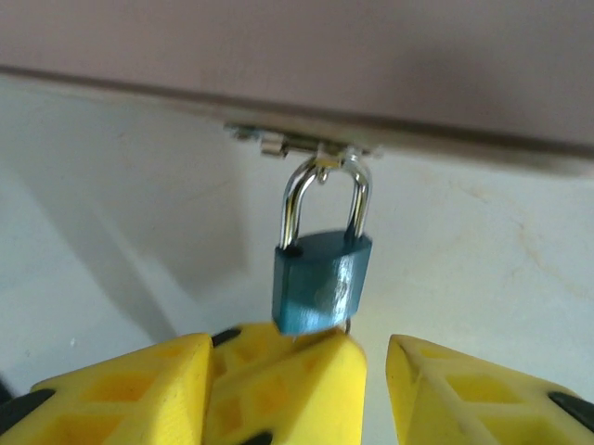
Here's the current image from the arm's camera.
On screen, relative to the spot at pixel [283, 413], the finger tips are higher.
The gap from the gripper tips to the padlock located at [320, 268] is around 26 mm.
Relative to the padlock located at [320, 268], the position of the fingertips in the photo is lower.
